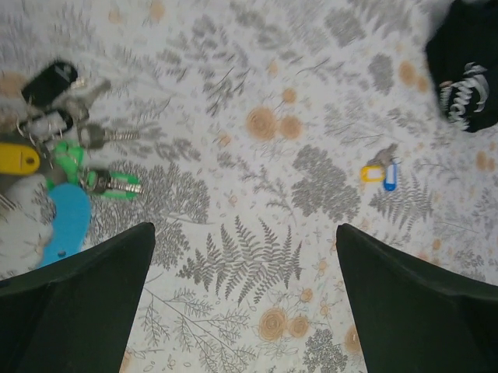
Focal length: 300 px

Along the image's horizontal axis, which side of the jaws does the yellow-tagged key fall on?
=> left
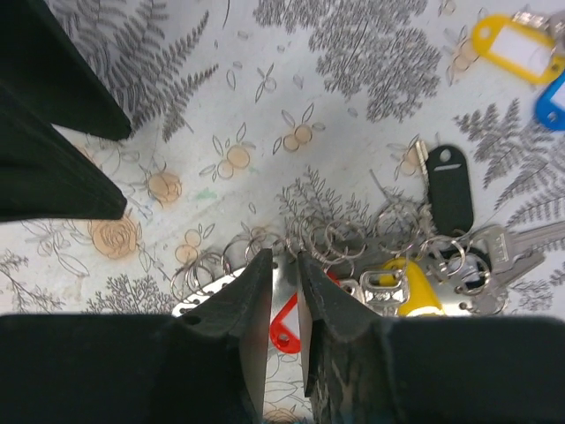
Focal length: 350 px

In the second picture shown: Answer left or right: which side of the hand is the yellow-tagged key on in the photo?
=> right
